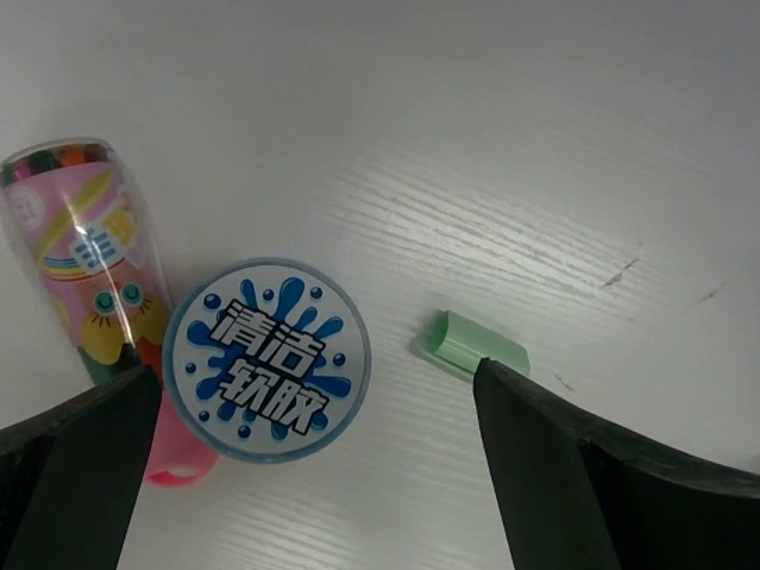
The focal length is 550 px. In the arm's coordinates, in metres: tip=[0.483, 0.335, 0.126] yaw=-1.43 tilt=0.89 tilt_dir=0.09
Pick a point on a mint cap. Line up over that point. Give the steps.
Mint cap: pixel (471, 347)
Where the gripper would land: (314, 367)
Error right in the image ≈ 0.063 m
Error up in the image ≈ 0.002 m
Image right, in the arm's axes = (cos(yaw), sin(yaw)) = (cos(-1.43), sin(-1.43)) = (0.140, -0.990)
Image up, in the arm's axes = (-sin(yaw), cos(yaw)) = (0.990, 0.140)
Move = error right * image right + error up * image up = 0.063 * (0.140, -0.990) + 0.002 * (0.990, 0.140) = (0.011, -0.062) m
Target = tip + move = (0.483, 0.335) + (0.011, -0.062) = (0.494, 0.273) m
Distance to move = sqrt(0.011^2 + (-0.062)^2) = 0.063 m
Already lined up (within 0.02 m)? 0.063 >= 0.02, so no
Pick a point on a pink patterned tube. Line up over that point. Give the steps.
Pink patterned tube: pixel (95, 266)
Where the gripper would land: (314, 367)
Error right in the image ≈ -0.075 m
Error up in the image ≈ 0.034 m
Image right, in the arm's axes = (cos(yaw), sin(yaw)) = (cos(-1.43), sin(-1.43)) = (0.140, -0.990)
Image up, in the arm's axes = (-sin(yaw), cos(yaw)) = (0.990, 0.140)
Move = error right * image right + error up * image up = -0.075 * (0.140, -0.990) + 0.034 * (0.990, 0.140) = (0.023, 0.079) m
Target = tip + move = (0.483, 0.335) + (0.023, 0.079) = (0.506, 0.414) m
Distance to move = sqrt(0.023^2 + 0.079^2) = 0.082 m
Already lined up (within 0.02 m)? 0.082 >= 0.02, so no
